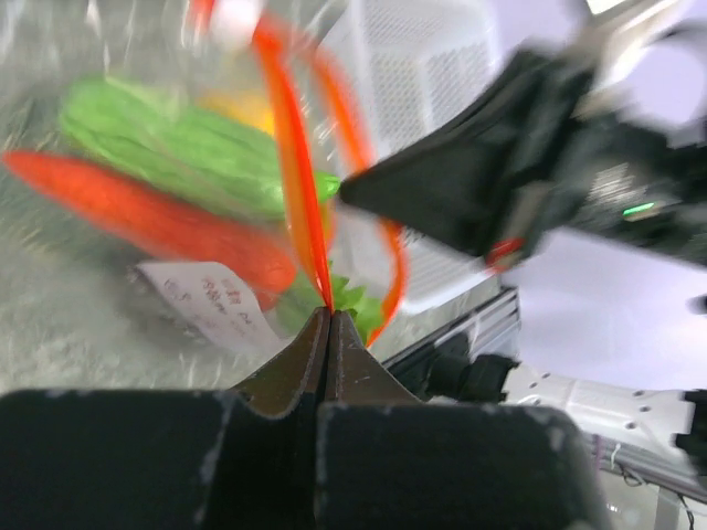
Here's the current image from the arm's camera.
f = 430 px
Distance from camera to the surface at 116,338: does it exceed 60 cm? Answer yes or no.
No
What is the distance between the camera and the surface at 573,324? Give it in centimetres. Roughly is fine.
80 cm
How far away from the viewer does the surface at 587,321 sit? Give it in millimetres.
786 mm
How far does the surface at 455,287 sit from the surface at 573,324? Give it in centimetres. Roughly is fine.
40 cm
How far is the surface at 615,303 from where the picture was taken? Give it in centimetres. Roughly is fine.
74 cm
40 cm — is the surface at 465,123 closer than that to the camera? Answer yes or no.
Yes
